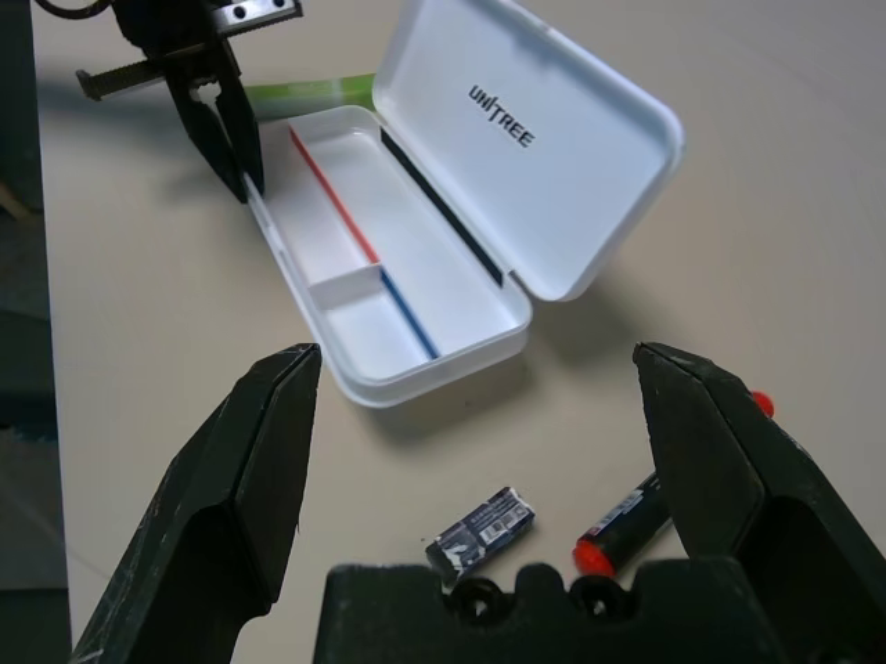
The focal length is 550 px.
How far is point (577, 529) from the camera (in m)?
0.224
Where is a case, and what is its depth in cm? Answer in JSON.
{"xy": [447, 228], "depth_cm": 30.9}
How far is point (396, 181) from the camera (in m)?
0.339
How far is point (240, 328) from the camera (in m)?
0.272
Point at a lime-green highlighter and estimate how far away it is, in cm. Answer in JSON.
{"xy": [284, 100], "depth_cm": 38.5}
